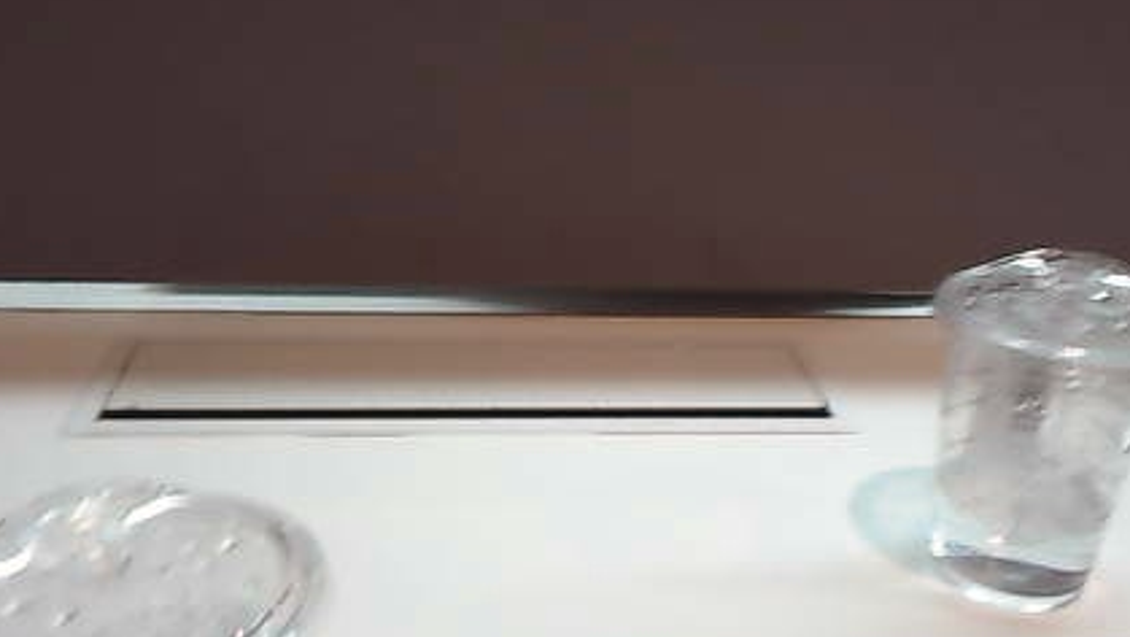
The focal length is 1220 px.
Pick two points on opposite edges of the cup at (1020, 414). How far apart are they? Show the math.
Actual size ≈ 14.9 cm
Edges: (946, 580), (1092, 255)
Size in pixels = √((1092 − 946)² + (580 − 255)²) = 356 px
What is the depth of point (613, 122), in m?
0.71
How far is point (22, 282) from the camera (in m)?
0.72
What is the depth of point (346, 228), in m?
0.72
